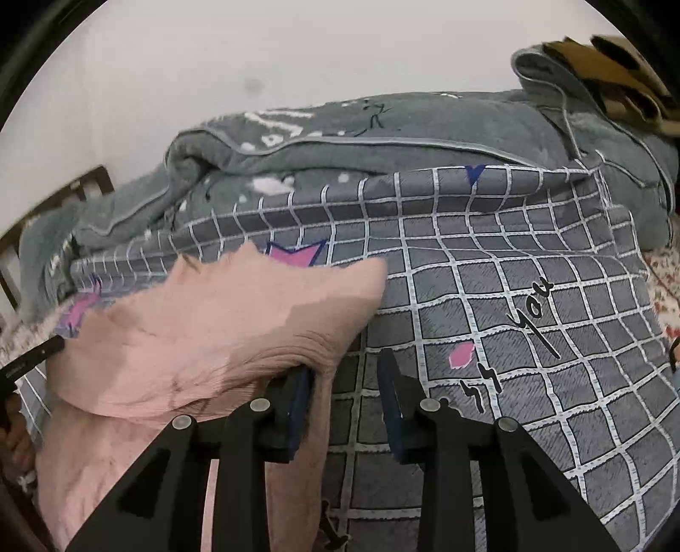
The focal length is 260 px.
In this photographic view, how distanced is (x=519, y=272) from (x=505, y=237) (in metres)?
0.081

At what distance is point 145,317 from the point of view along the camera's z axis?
0.817 feet

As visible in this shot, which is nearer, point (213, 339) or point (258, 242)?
point (213, 339)

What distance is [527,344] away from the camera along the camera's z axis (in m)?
0.154

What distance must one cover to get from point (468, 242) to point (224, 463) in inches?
11.30

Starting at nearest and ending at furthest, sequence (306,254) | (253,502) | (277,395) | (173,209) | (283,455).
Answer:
(253,502) < (283,455) < (277,395) < (306,254) < (173,209)

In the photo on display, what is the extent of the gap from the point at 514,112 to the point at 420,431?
1.404ft

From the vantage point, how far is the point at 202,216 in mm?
333

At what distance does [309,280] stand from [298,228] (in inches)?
4.28

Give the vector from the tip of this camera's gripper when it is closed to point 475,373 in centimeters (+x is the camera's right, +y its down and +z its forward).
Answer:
(8.2, 1.7, 1.8)

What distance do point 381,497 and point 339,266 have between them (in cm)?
21.7

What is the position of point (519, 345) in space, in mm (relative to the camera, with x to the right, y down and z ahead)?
(124, 40, 155)

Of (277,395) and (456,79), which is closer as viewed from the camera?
(277,395)

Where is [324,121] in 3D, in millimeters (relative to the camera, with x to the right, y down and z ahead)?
(-34, -271, 361)

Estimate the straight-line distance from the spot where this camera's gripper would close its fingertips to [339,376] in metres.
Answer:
0.047

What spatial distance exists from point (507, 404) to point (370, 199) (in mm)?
240

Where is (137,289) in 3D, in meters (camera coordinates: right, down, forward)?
(-0.341, 0.001, 0.330)

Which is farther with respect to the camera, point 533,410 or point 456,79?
point 456,79

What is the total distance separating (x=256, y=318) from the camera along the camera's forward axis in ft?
0.715

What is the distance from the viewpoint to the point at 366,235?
30.0 cm

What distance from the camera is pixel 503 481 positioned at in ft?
0.149

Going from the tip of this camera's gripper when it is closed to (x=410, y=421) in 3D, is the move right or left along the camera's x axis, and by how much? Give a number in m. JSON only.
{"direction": "right", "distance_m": 0.020}

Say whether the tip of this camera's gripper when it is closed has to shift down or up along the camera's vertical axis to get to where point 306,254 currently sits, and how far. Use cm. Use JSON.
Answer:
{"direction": "up", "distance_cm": 7.6}

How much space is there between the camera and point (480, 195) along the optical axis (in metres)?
0.253

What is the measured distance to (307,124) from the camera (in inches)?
14.91

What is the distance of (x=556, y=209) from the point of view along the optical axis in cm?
24.7

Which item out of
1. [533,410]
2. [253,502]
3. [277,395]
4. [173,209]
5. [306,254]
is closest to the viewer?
[253,502]
